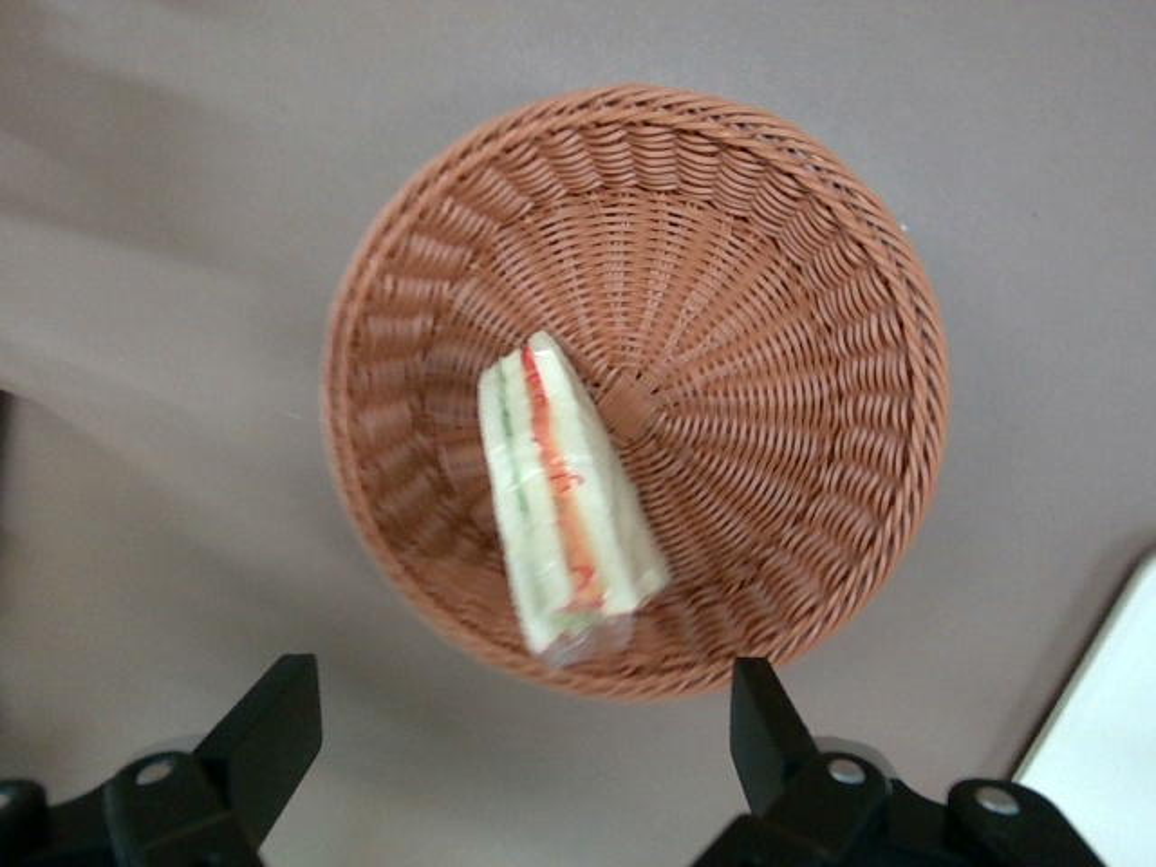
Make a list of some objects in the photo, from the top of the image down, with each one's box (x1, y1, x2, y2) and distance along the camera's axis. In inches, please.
brown wicker basket: [325, 87, 946, 699], 13.9 in
wrapped sandwich: [479, 332, 668, 665], 11.4 in
white rectangular object: [1015, 556, 1156, 867], 15.9 in

